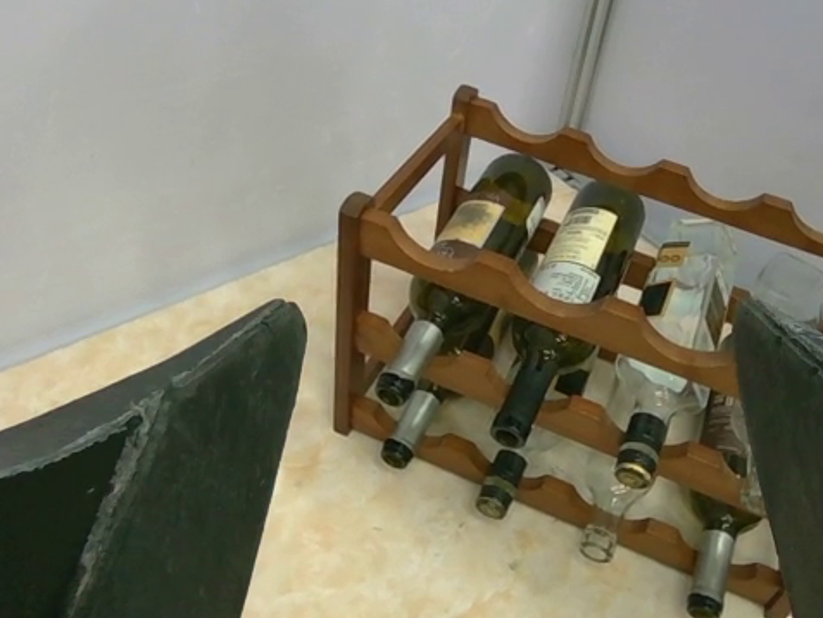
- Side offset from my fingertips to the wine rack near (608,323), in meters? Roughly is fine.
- 0.06 m to the right
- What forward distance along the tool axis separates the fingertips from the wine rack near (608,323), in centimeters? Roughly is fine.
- 20 cm
